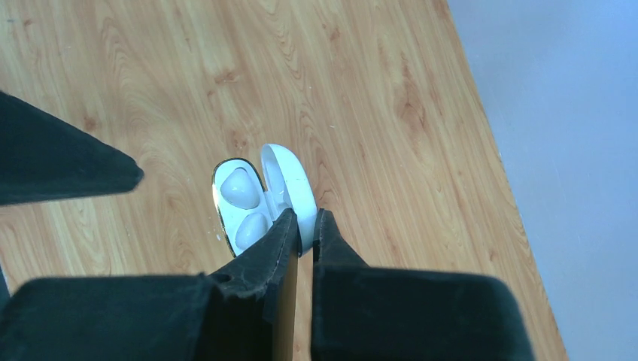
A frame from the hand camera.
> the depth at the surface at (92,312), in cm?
Around 3.2 cm.
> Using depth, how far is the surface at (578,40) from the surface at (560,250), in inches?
About 12.7 in, straight-line.
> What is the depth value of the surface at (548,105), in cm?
47.5 cm, roughly.
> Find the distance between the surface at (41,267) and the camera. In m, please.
Estimated at 0.341 m.
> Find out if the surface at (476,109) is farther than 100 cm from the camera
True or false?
False.
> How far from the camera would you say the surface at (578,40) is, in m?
0.420 m.
